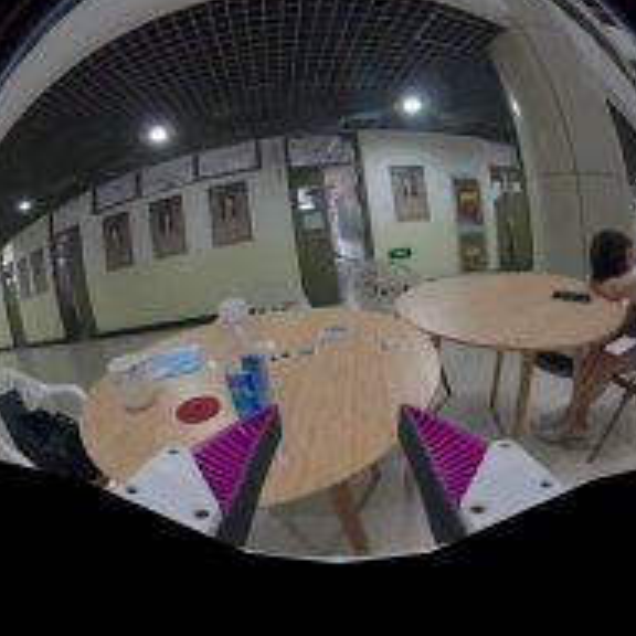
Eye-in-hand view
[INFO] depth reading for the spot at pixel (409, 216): 4.32 metres
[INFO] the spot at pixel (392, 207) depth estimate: 4.24 metres
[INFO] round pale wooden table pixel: (339, 395)
